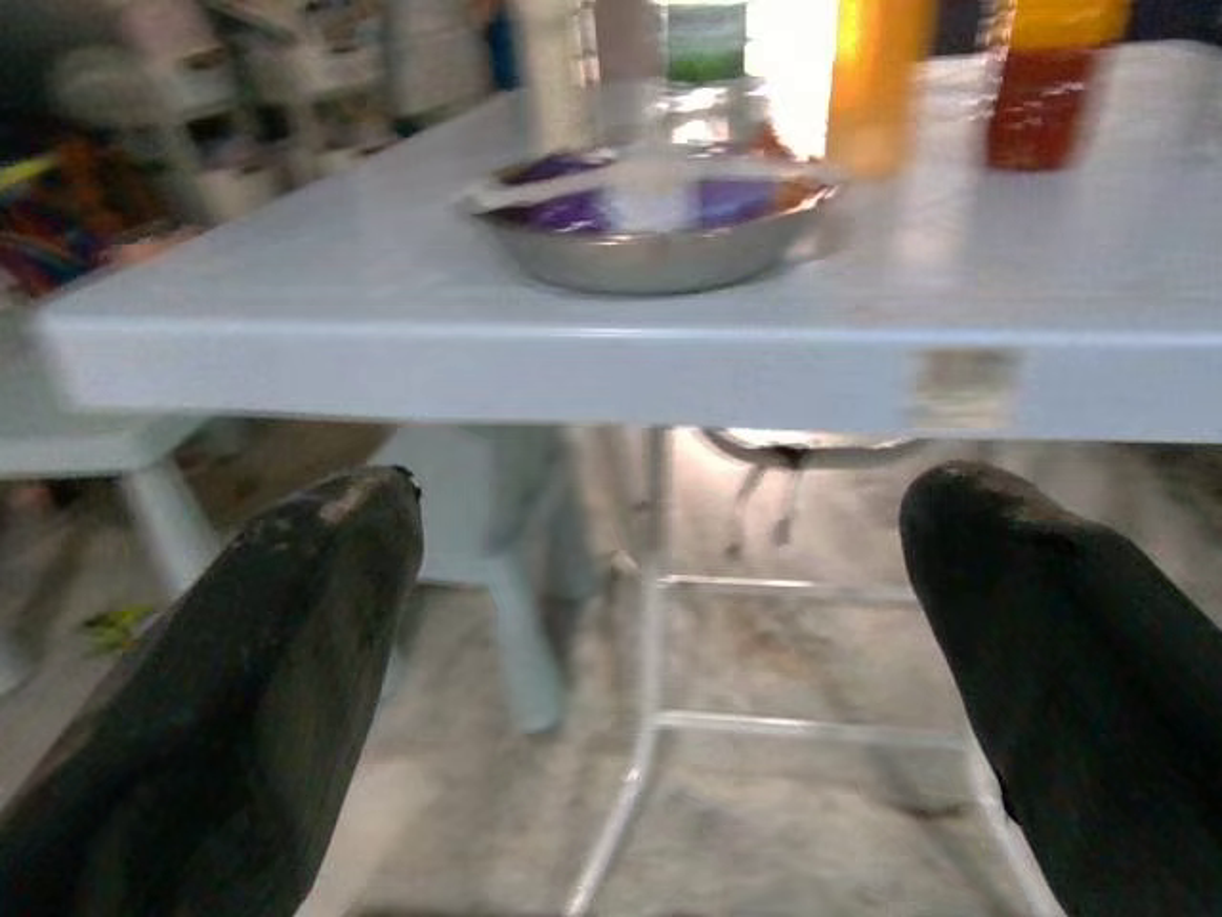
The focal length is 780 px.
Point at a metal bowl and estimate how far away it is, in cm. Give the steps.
Pixel: (694, 258)
Edges: (514, 258), (801, 235)
Span in pixels = √((801 - 514)² + (258 - 235)²) = 288 px
Real span ≈ 11.4 cm
Depth = focal length × real span / span in pixels = 780 × 11.4 / 288 = 30.9 cm
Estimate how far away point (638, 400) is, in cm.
28.8
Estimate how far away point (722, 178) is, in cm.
32.5
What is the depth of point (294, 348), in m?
0.306
